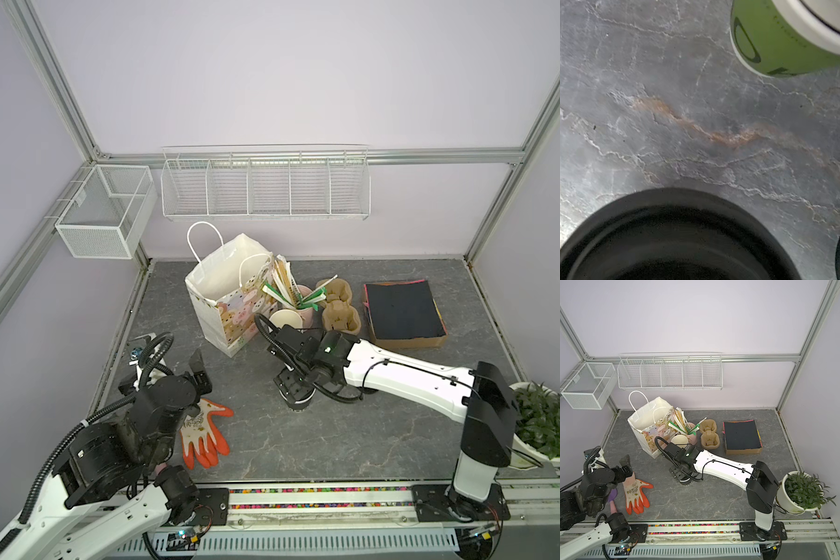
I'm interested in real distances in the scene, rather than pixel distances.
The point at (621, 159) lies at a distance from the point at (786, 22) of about 13 cm.
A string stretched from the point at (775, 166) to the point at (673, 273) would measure 15 cm.
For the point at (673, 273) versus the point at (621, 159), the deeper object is the point at (621, 159).
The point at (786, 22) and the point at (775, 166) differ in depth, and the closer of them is the point at (786, 22).
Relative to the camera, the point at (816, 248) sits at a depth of 22 cm.
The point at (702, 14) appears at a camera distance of 21 cm.
